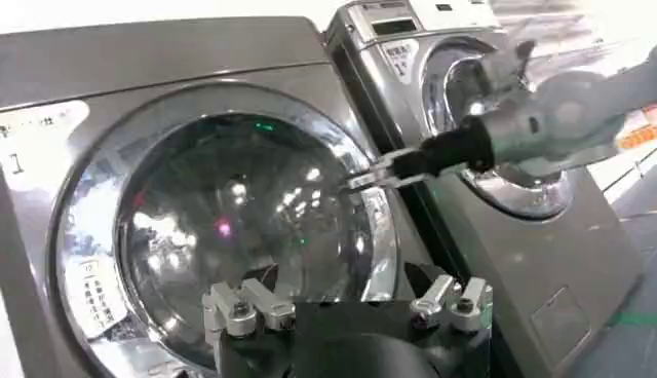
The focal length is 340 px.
more distant of the door at (225, 226) / the spot at (587, 239): The spot at (587, 239)
the spot at (222, 252) depth (from camera): 22 inches
deeper object, the spot at (321, 275) vs the spot at (100, 261): The spot at (321, 275)
distance camera to the spot at (94, 70): 22 inches
